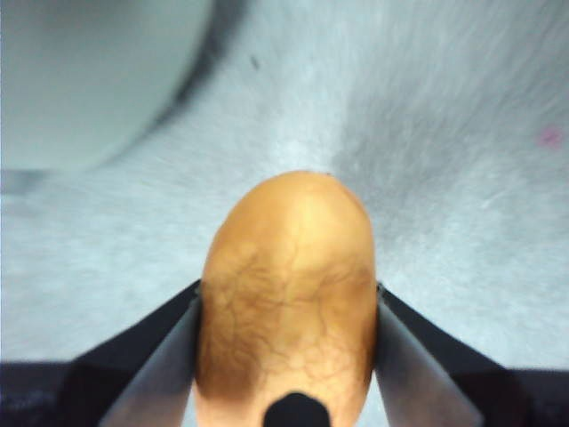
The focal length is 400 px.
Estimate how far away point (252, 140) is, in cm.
23.3
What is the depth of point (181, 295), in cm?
11.3
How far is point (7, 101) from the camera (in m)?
0.14
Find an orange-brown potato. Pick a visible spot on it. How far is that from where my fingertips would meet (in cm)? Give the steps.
Where the fingertips would meet: at (291, 289), depth ≈ 13.4 cm
Orange-brown potato: at (289, 318), depth ≈ 9.0 cm
Forward = object depth - fingertip depth = 9.0 - 13.4 = -4.4 cm
Right of the fingertips ≈ 0.0 cm
Down from the fingertips ≈ -0.2 cm
Distance = sqrt(forward^2 + right^2 + down^2) = sqrt((-4.4)^2 + 0.0^2 + (-0.2)^2) = 4.4 cm
